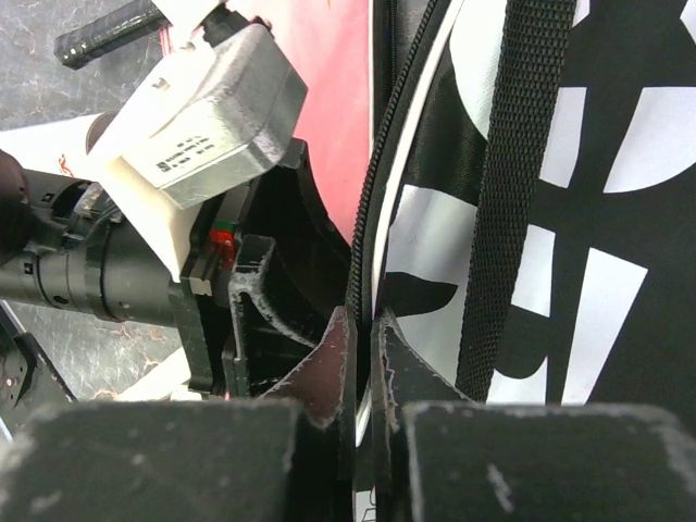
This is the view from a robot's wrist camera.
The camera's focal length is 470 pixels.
sensor-to-point at (306,337) distance	18.2 cm
estimated 3D distance, the point at (525,361) to the point at (669,203)	9.8 cm
depth of the point at (112,213)	18.9 cm
camera-to-point at (525,361) distance	23.1 cm
